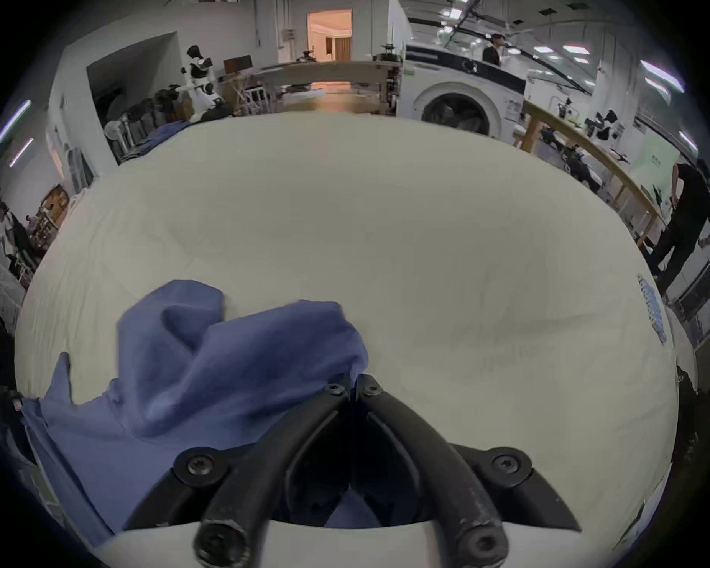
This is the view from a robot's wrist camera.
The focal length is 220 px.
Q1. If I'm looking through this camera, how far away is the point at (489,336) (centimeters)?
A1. 14.1 centimeters.

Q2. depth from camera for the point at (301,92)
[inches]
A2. 93.4 inches.

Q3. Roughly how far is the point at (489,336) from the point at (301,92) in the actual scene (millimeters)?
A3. 3770 millimeters.

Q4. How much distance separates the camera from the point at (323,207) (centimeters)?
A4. 21.2 centimeters.

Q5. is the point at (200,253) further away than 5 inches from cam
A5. Yes.

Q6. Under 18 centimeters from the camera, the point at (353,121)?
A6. No.

